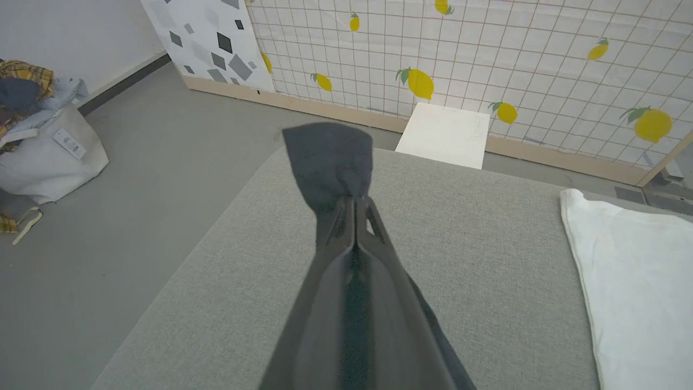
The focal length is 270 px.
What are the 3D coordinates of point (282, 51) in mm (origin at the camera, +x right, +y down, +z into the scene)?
(-197, -430, 856)

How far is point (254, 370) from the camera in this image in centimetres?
22.8

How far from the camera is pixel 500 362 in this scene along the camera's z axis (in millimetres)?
210

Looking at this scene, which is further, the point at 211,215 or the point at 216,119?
the point at 216,119

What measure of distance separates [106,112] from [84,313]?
994mm

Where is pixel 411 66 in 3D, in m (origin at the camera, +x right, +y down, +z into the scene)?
(0.182, -0.323, 0.727)

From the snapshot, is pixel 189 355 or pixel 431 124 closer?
pixel 189 355

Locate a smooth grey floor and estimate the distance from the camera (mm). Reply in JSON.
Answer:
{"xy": [136, 163], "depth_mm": 962}

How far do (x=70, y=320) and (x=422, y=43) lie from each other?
111.0 centimetres

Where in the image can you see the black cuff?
(327, 157)

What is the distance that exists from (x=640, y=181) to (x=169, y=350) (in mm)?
1061

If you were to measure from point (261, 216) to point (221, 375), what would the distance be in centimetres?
16.9

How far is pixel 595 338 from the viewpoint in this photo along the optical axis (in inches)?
8.32

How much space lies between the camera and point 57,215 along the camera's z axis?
832 mm

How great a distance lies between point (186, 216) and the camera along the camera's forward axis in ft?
2.591

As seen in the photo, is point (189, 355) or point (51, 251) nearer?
point (189, 355)

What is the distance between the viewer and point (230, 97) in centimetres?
118.4

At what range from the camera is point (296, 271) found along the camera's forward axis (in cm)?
28.4

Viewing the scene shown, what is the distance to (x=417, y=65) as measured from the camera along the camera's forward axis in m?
0.717
